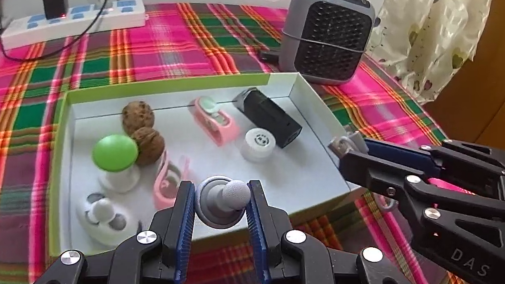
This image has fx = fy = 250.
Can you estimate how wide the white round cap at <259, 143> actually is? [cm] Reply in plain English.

The span of the white round cap at <259, 143> from edge to edge is 2.5 cm.

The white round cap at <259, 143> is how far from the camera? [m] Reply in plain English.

The depth of the white round cap at <259, 143> is 0.208 m.

